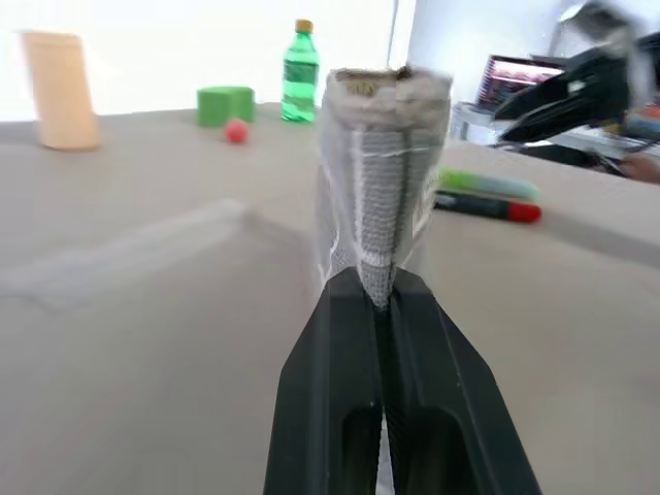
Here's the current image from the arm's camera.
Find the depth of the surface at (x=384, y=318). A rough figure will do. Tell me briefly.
Roughly 0.07 m from the viewpoint.
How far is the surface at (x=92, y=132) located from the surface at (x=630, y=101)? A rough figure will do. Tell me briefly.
Around 0.55 m.
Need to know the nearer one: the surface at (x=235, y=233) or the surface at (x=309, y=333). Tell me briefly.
The surface at (x=309, y=333) is closest.
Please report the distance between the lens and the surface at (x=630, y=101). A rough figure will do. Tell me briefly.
0.31 m.
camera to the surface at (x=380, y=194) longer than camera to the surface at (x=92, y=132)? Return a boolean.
false
